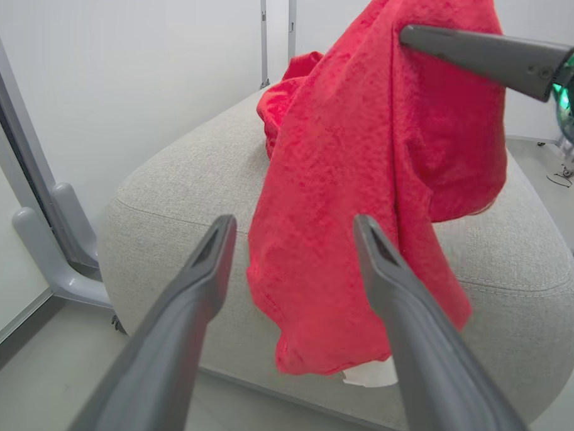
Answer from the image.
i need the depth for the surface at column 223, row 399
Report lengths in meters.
0.505 m

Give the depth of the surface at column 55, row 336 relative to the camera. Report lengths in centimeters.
60.1 cm

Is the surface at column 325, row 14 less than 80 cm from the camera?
no

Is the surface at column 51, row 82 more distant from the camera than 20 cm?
yes

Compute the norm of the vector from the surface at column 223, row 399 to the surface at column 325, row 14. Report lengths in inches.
51.3 in

